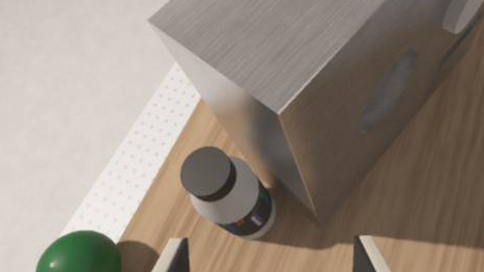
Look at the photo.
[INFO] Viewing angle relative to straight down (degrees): 31
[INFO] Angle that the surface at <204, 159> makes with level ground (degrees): 0
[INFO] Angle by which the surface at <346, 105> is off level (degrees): 90
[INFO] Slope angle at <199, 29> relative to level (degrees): 0
